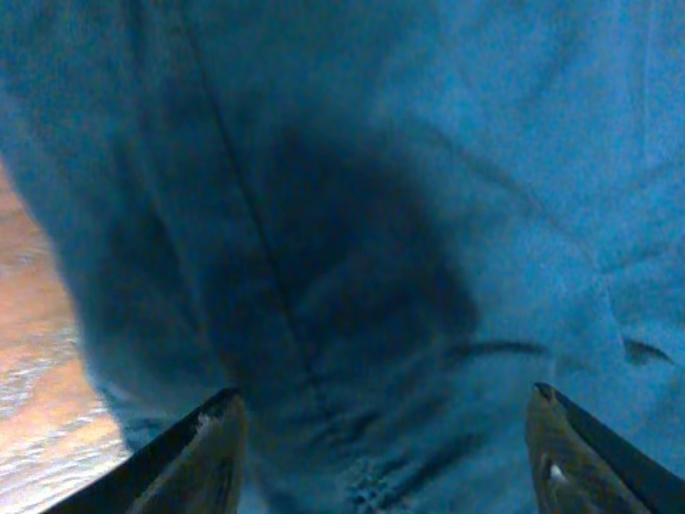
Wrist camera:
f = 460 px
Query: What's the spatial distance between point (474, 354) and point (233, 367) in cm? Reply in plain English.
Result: The actual distance between point (474, 354) and point (233, 367) is close to 7.3 cm.
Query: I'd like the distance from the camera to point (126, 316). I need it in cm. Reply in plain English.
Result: The range from the camera to point (126, 316) is 14.6 cm.
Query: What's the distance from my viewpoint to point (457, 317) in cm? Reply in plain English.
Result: In camera coordinates, point (457, 317) has a depth of 13.8 cm.
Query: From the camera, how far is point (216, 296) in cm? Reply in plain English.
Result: Point (216, 296) sits 14.1 cm from the camera.
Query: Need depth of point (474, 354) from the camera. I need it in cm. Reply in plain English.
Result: The z-distance from the camera to point (474, 354) is 13.8 cm.
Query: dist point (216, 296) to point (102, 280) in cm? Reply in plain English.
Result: Going straight from point (216, 296) to point (102, 280) covers 3.6 cm.
